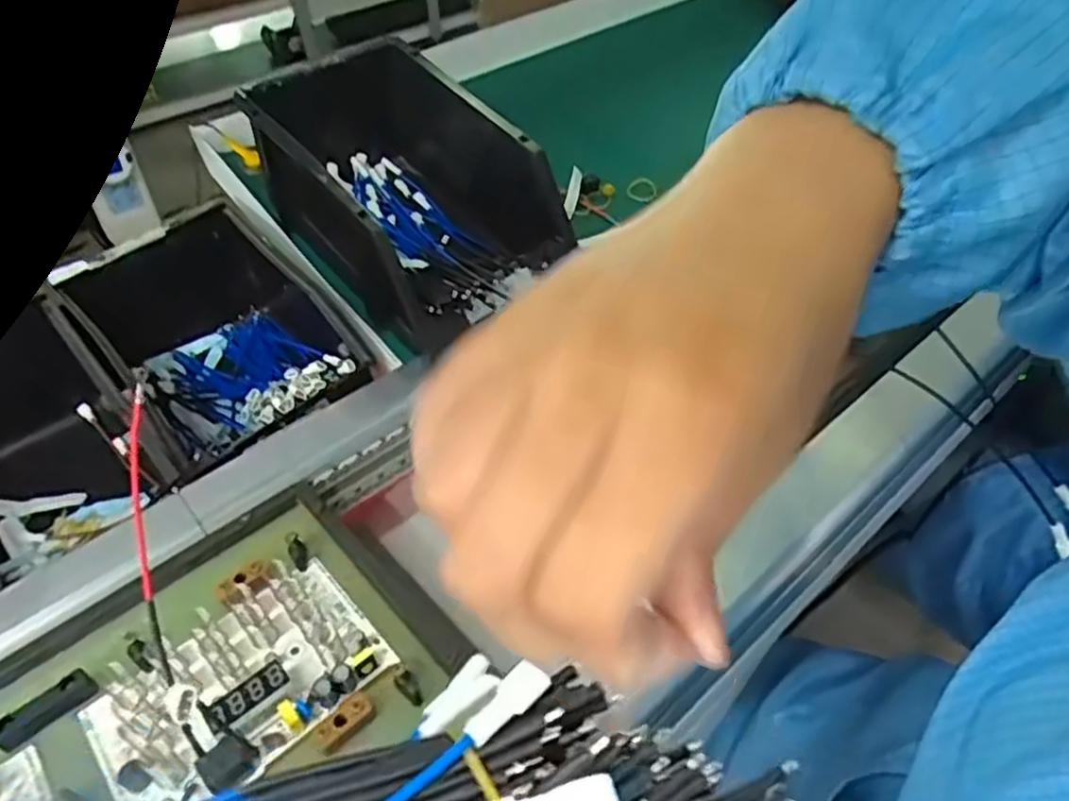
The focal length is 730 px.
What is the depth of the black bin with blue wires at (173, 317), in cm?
60.0
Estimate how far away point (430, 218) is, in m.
0.506
